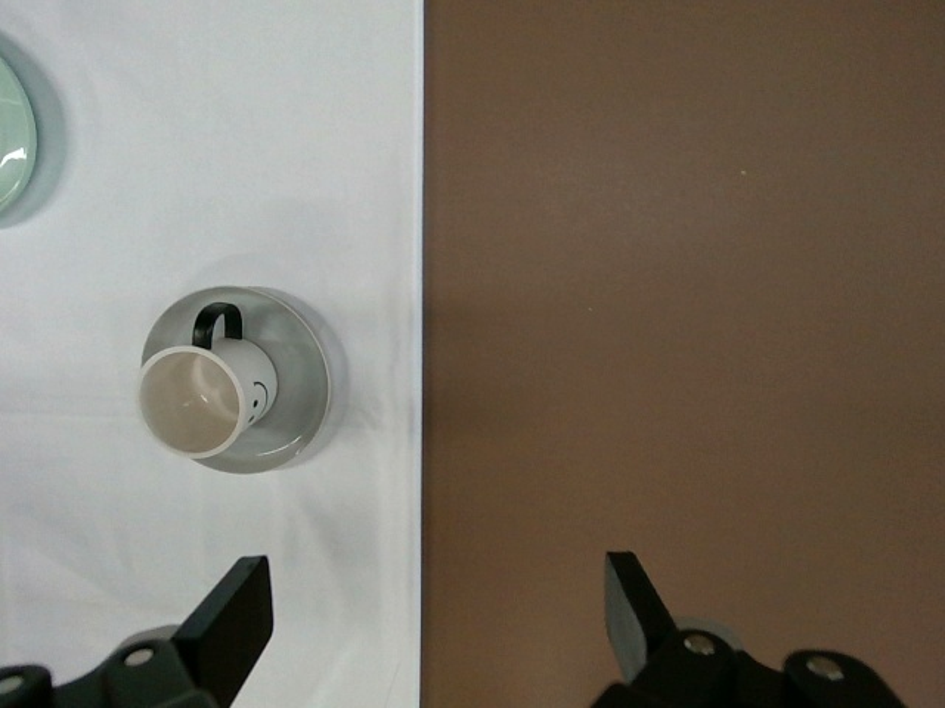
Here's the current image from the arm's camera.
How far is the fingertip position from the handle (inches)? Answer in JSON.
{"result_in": 16}
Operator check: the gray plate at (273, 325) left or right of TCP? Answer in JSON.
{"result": "left"}
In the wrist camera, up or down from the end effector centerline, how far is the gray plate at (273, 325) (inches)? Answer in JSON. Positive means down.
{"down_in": -2}
